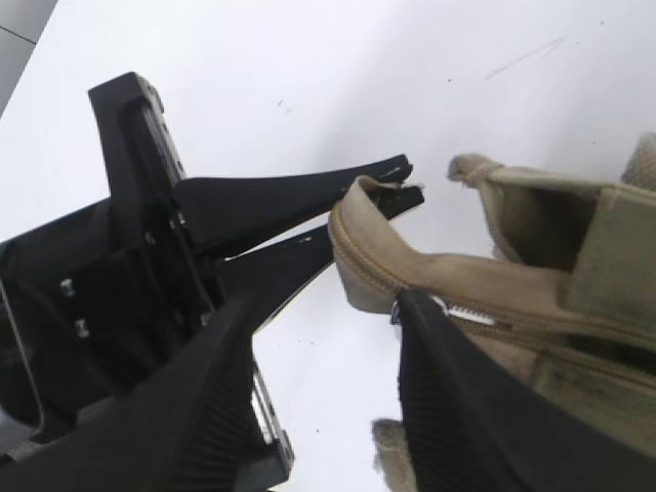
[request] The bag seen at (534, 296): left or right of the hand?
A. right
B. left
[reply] A
